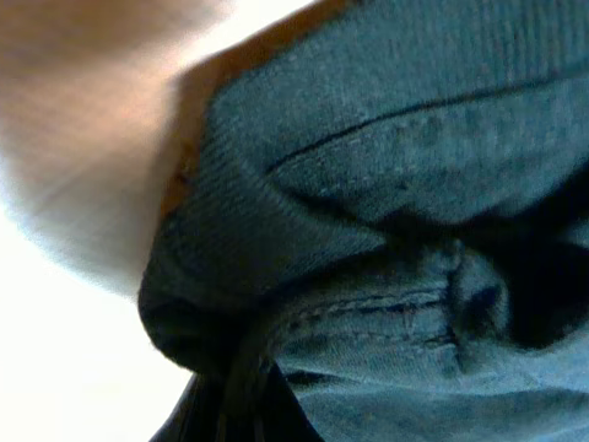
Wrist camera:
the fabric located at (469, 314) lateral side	right
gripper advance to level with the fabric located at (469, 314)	1.8 cm
